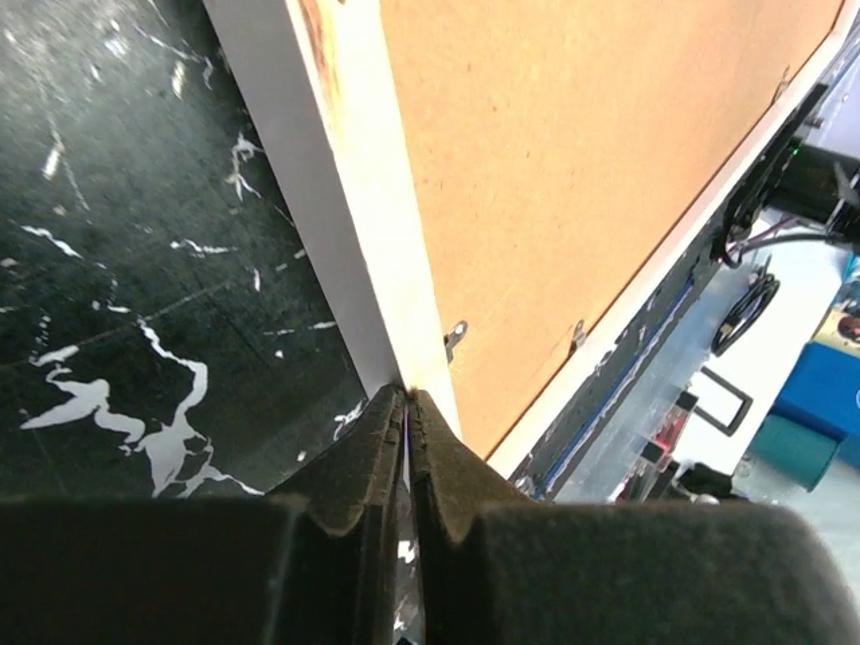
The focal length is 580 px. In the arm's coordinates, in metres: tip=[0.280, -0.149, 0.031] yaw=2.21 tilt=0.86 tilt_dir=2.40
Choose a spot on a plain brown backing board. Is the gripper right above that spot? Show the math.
Plain brown backing board: pixel (583, 104)
Where the gripper would land: (355, 365)
Gap right in the picture ≈ 0.089 m
Gap up in the picture ≈ 0.048 m
Picture right, in the arm's axes = (cos(yaw), sin(yaw)) = (cos(2.21), sin(2.21)) = (-0.597, 0.803)
Picture up, in the arm's axes = (-sin(yaw), cos(yaw)) = (-0.803, -0.597)
Move = gap right × picture right + gap up × picture up = 0.089 × (-0.597, 0.803) + 0.048 × (-0.803, -0.597) = (-0.092, 0.043) m
Target = tip + move = (0.280, -0.149) + (-0.092, 0.043) = (0.188, -0.106) m
Distance to move = √((-0.092)² + 0.043²) = 0.102 m
Lined up (within 0.02 m)? 0.102 ≥ 0.02, so no
